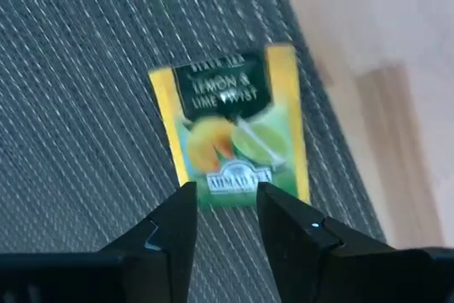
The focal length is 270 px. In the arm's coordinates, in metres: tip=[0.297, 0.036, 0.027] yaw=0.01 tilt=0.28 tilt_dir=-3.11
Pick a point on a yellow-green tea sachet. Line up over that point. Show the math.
Yellow-green tea sachet: pixel (229, 100)
Going straight down, the gripper lands at: (244, 169)
Gap right in the picture ≈ -0.009 m
Gap up in the picture ≈ 0.033 m
Picture right, in the arm's axes = (cos(yaw), sin(yaw)) = (cos(0.01), sin(0.01)) = (1.000, 0.010)
Picture up, in the arm's axes = (-sin(yaw), cos(yaw)) = (-0.010, 1.000)
Move = gap right × picture right + gap up × picture up = -0.009 × (1.000, 0.010) + 0.033 × (-0.010, 1.000) = (-0.009, 0.033) m
Target = tip + move = (0.297, 0.036) + (-0.009, 0.033) = (0.288, 0.069) m
Distance to move = √((-0.009)² + 0.033²) = 0.034 m
Already lined up (within 0.02 m)? 0.034 ≥ 0.02, so no
